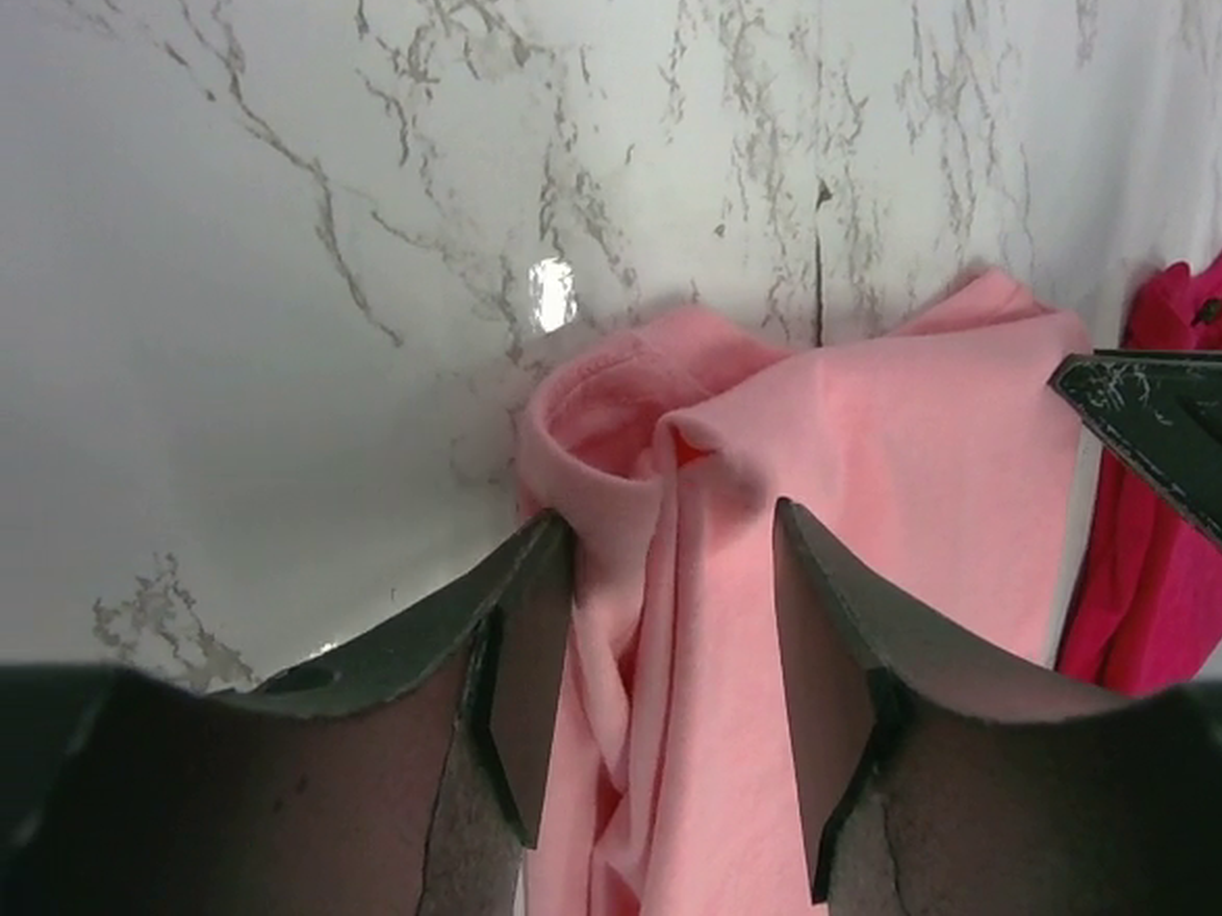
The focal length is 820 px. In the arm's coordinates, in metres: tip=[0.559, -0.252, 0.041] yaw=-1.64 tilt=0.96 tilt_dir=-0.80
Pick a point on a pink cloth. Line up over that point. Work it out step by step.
Pink cloth: pixel (927, 442)
Where the gripper would land: (665, 520)
Gap right in the picture ~ 0.096 m
Gap up in the picture ~ -0.003 m
Picture right, in the arm's axes = (cos(yaw), sin(yaw)) = (cos(-1.64), sin(-1.64)) = (-0.069, -0.998)
Picture up, in the arm's axes = (-sin(yaw), cos(yaw)) = (0.998, -0.069)
Move = gap right * picture right + gap up * picture up = 0.096 * (-0.069, -0.998) + (-0.003) * (0.998, -0.069) = (-0.010, -0.096) m
Goal = tip + move = (0.559, -0.252) + (-0.010, -0.096) = (0.549, -0.348) m
Length of the move = sqrt((-0.010)**2 + (-0.096)**2) = 0.097 m
Lined up already (within 0.02 m)? 0.097 >= 0.02, so no
